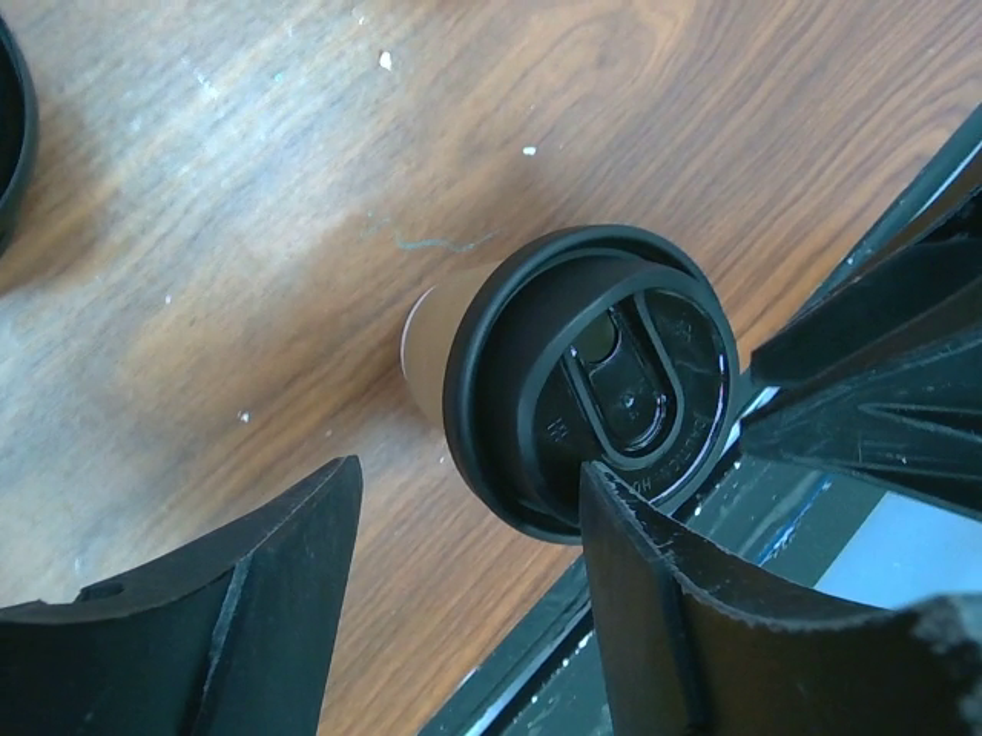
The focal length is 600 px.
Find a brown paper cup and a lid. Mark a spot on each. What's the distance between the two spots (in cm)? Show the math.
Brown paper cup: pixel (434, 318), depth ≈ 20.1 cm
Lid: pixel (594, 348), depth ≈ 15.0 cm
Offset across the image ≈ 4.7 cm
Depth offset = 20.1 - 15.0 = 5.1 cm
Total distance = √(offset across the image² + depth offset²) = √(4.7² + 5.1²) = 6.9 cm
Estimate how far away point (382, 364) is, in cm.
23.2
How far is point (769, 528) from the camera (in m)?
0.343
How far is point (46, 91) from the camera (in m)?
0.175
